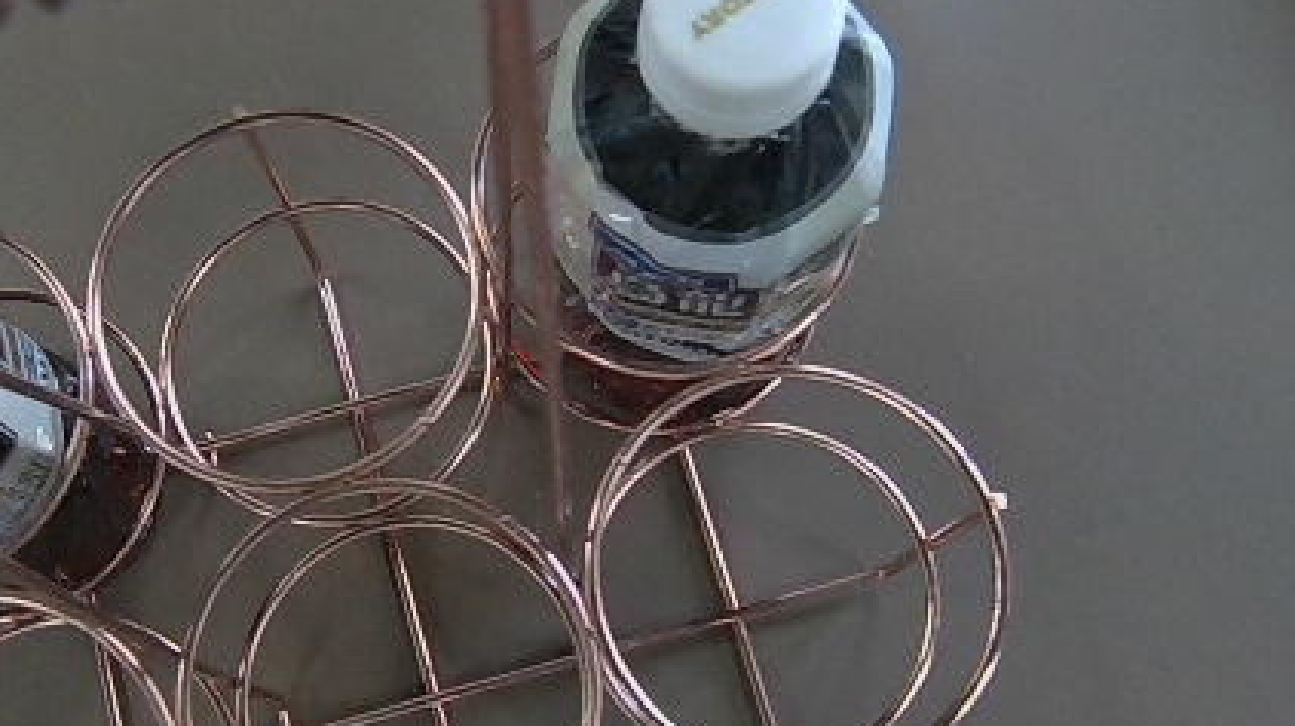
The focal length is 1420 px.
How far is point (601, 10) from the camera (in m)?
0.25
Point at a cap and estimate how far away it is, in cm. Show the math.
Position in the image: (739, 35)
Opposite edges: (641, 8), (841, 37)
Span in the image = √((841 − 641)² + (37 − 8)²) = 202 px
Real span ≈ 3.0 cm
Distance from the camera = focal length × real span / span in the image = 1420 × 3.0 / 202 = 21.1 cm
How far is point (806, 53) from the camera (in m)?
0.21
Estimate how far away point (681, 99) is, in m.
0.22
